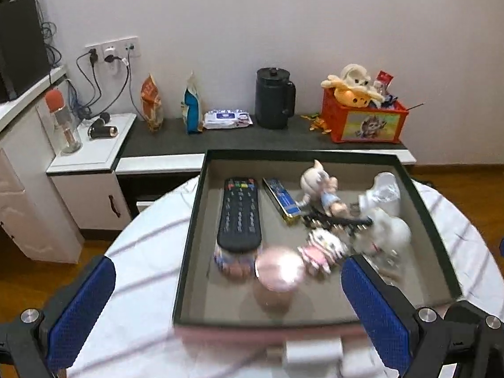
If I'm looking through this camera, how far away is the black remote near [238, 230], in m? 0.280 meters.
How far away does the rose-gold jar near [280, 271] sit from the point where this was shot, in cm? 23.0 centimeters.
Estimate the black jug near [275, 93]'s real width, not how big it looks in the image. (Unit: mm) 156 millimeters.
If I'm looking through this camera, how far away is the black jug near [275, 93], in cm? 98.9 centimeters.
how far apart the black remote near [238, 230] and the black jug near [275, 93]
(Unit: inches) 32.3 inches.
